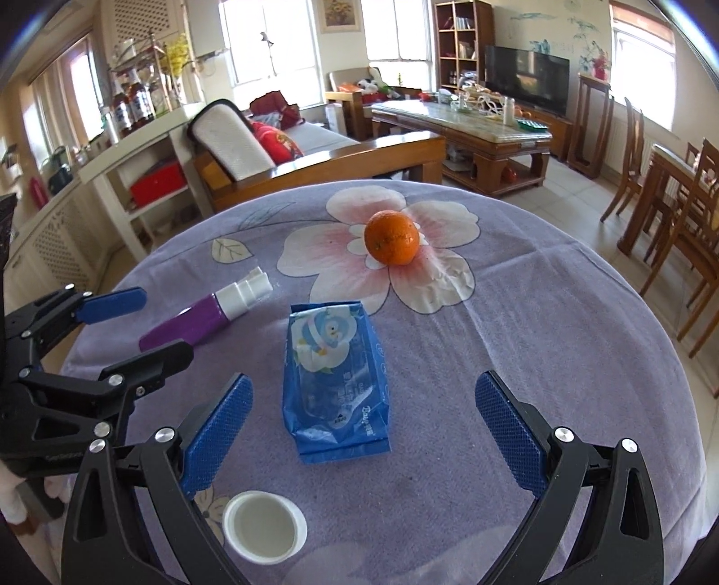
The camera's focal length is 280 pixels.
Estimate the camera's range to the blue wipes pack at [335, 383]. Roughly is fine. Don't use digits. Answer: Thirteen centimetres
Estimate the camera's range to the spot at [484, 161]. Roughly is fine. Don't use digits. Answer: One hundred forty-three centimetres
Estimate the camera's range to the spot at [132, 386]. Roughly is fine. Don't use digits. Answer: Nine centimetres
Estimate the camera's range to the spot at [459, 369]. Roughly is fine. Don't use digits. Answer: Fourteen centimetres
